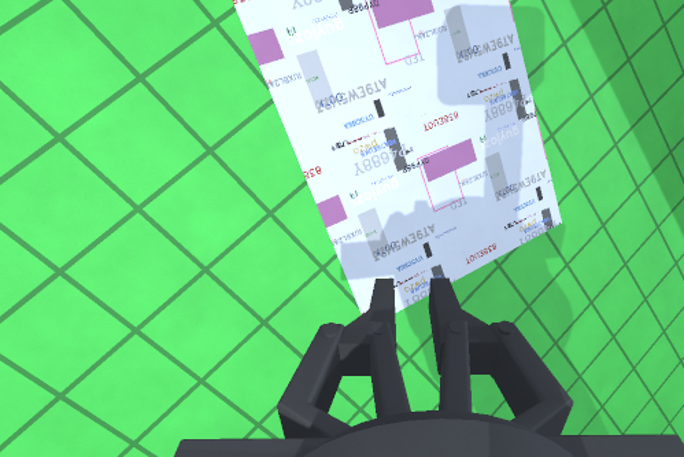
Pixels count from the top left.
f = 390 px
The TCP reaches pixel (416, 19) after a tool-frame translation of 0.015 m to the right, 0.073 m up and 0.215 m forward.
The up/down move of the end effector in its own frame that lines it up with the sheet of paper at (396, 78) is 0.035 m up.
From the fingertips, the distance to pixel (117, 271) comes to 0.207 m.
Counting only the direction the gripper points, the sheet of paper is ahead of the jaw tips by 0.193 m.
